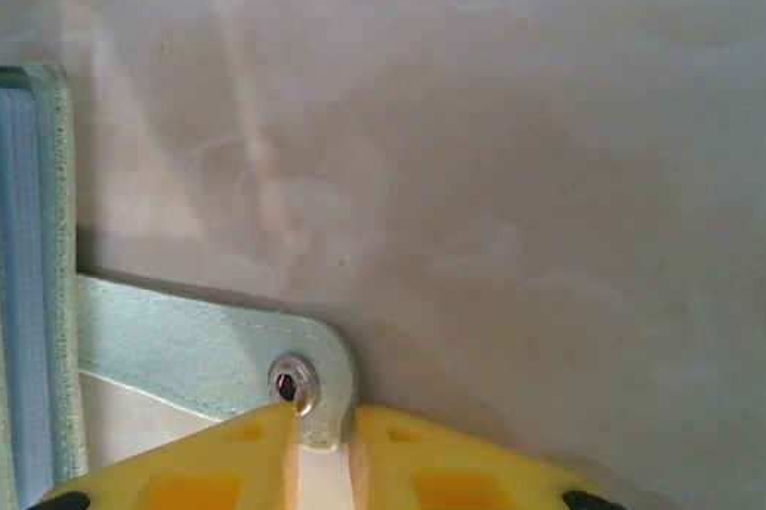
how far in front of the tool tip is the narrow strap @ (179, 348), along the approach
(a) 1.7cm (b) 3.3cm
a
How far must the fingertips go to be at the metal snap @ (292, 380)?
1.0cm
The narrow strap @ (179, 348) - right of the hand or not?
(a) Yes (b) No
b
